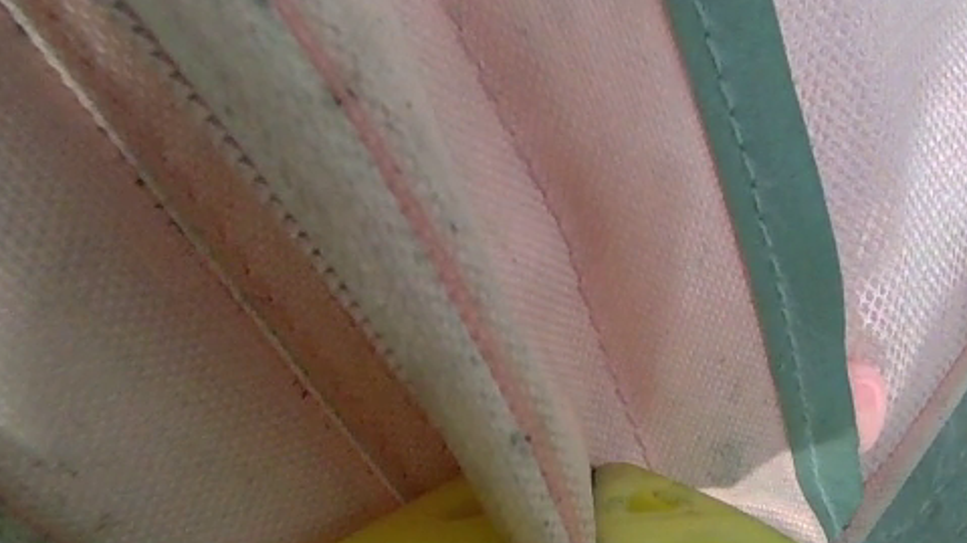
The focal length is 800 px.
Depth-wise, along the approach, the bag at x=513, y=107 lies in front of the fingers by 1.3 cm.
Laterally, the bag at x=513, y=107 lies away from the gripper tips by 0.7 cm left.
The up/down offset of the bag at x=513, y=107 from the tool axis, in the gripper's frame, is 4.5 cm up.
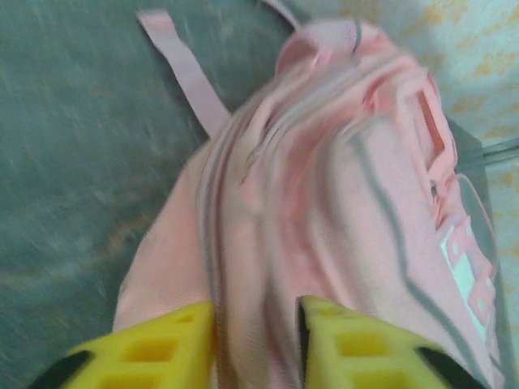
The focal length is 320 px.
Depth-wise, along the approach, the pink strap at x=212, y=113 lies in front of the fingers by 18.4 cm.
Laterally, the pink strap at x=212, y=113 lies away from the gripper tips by 3.8 cm left.
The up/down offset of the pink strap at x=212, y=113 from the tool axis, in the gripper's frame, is 2.0 cm up.
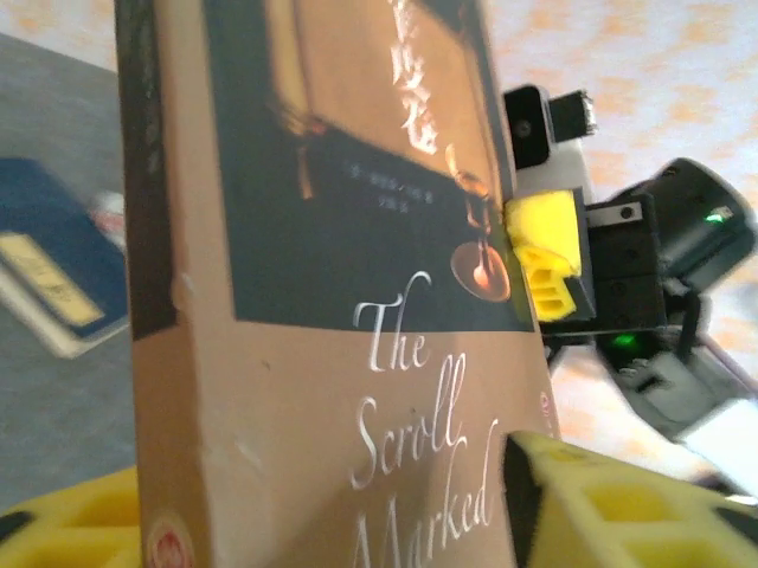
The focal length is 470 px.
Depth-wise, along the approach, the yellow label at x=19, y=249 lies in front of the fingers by 27.6 cm.
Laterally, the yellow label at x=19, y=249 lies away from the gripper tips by 29.3 cm left.
